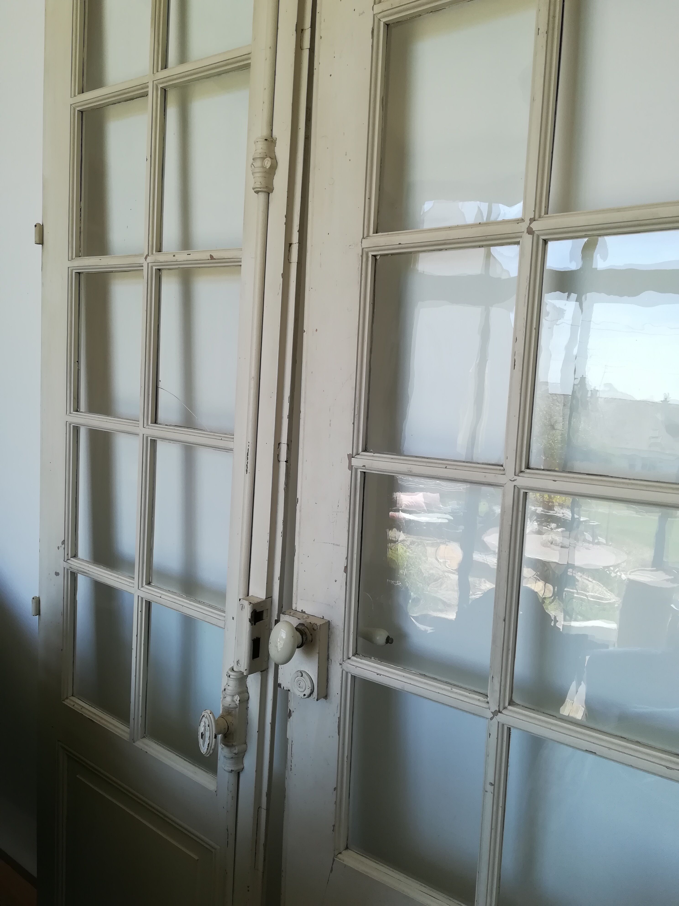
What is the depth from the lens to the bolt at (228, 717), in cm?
108.9
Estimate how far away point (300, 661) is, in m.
0.95
